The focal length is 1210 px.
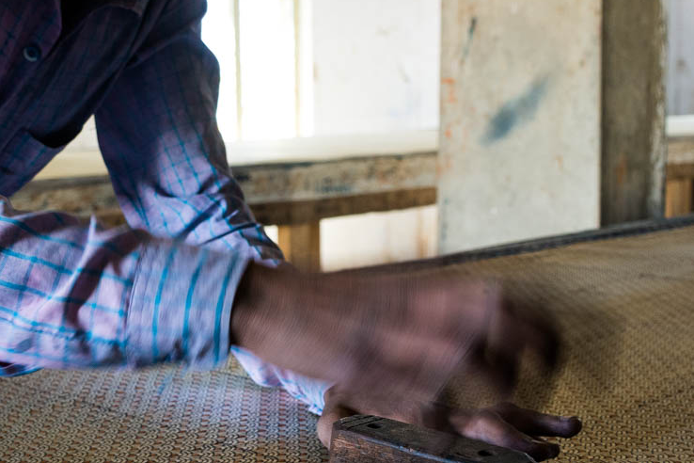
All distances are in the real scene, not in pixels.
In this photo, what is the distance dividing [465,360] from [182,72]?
90 centimetres

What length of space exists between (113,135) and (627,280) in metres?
1.15

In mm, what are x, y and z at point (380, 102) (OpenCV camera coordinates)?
(289, -1144, 10968)

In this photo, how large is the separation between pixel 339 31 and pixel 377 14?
412mm

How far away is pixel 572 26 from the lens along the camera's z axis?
3852 millimetres

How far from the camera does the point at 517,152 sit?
159 inches

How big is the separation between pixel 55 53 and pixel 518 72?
2720 millimetres

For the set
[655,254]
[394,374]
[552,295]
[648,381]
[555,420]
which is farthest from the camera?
[655,254]

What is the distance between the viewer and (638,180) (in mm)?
4046

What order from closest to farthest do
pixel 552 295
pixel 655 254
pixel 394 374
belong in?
pixel 394 374
pixel 552 295
pixel 655 254

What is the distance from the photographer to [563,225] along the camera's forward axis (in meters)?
3.96

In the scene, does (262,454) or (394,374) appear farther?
(262,454)

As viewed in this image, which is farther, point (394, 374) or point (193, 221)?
point (193, 221)

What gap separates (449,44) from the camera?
4.14m

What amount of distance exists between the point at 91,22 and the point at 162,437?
50 cm

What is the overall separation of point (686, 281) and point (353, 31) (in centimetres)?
864

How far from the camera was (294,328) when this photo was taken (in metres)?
0.81

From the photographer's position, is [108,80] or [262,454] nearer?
[262,454]

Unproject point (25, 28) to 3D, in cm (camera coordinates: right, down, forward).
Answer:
(-36, -23, 136)

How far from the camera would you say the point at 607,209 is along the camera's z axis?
12.9 ft

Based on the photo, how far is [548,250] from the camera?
113 inches

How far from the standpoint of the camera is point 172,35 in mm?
1582

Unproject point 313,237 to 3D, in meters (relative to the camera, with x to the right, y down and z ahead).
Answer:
(-0.16, 0.03, 5.58)
